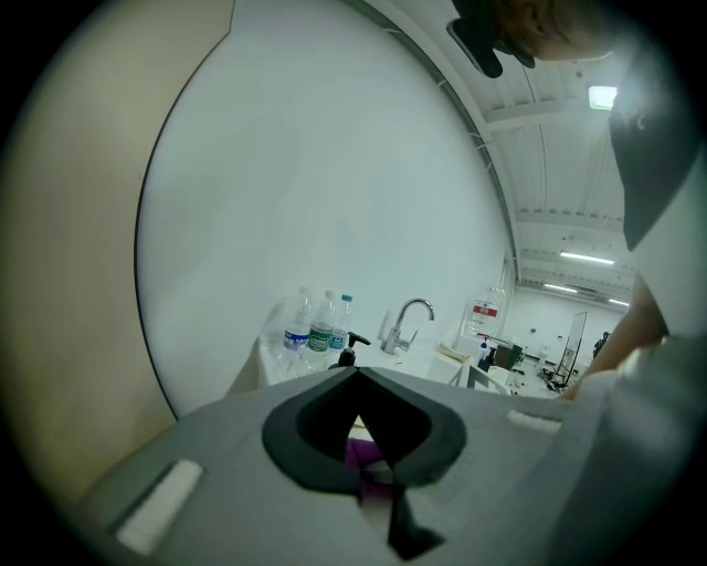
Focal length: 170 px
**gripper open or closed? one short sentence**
It's hard to tell from this view, as the dark fingers have a gap between them but their tips seem to come close together.

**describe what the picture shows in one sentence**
A fisheye view from a gripper facing a white wall and a sink with a curved faucet, with plastic bottles to its left, a person leaning in at the right, and a large room behind.

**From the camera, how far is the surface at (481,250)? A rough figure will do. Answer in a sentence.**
The camera sees the surface at (481,250) at a depth of 1369 millimeters.

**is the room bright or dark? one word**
Bright

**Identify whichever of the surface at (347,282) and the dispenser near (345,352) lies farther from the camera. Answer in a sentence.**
Of the surface at (347,282) and the dispenser near (345,352), the more distant from the viewpoint is the surface at (347,282).

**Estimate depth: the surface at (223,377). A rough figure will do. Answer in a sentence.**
The distance between the lens and the surface at (223,377) is 380 millimeters.

